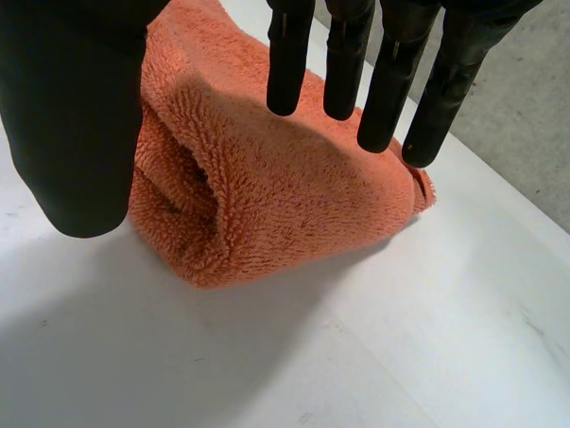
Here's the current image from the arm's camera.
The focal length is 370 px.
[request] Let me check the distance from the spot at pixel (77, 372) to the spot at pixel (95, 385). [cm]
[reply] 0.6
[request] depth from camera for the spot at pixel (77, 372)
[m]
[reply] 0.105
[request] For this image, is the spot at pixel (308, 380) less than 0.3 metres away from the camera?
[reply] yes
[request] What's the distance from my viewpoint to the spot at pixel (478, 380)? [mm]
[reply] 199
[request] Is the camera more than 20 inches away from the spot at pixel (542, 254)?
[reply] no
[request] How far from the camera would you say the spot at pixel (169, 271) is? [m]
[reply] 0.143
